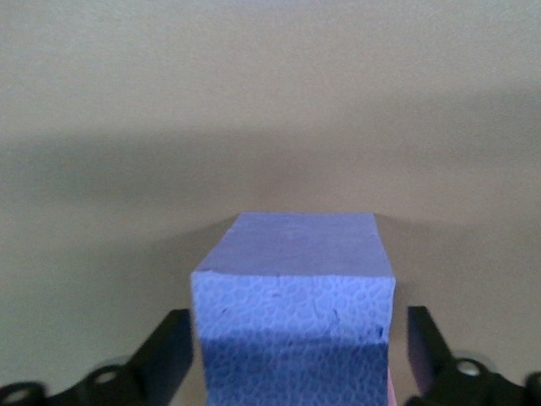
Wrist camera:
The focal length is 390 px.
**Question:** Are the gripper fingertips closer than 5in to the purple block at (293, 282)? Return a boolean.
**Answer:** true

